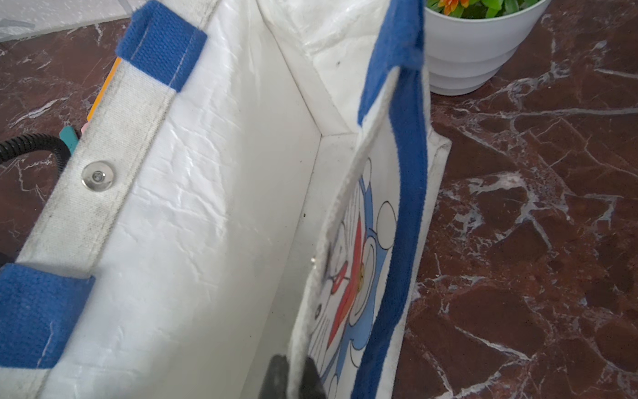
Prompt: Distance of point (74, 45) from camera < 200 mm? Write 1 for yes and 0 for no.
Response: 0

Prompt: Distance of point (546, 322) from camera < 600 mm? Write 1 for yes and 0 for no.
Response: 1

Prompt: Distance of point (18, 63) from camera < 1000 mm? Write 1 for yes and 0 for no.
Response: 1

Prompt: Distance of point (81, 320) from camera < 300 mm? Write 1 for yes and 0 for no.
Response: 1

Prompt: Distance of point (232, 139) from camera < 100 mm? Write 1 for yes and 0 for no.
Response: 0

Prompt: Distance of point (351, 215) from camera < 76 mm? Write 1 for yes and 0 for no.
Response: 0

